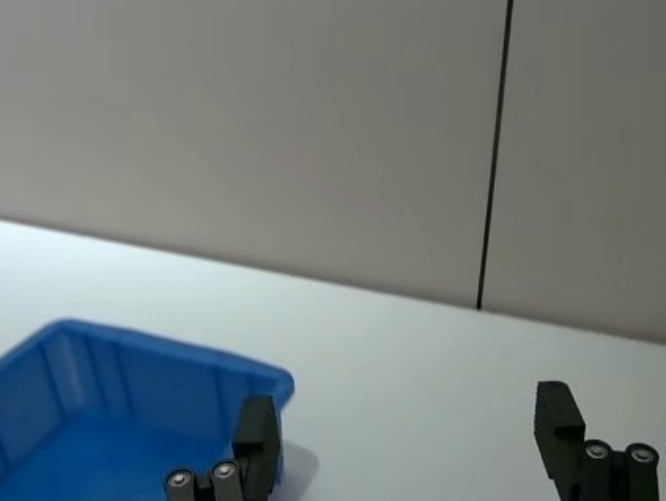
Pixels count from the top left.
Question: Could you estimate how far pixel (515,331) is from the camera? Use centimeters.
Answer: 52.4 cm.

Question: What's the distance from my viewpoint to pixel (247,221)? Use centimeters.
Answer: 61.6 cm.

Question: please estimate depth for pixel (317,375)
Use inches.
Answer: 19.0 in.

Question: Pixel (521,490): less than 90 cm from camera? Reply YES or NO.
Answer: YES.

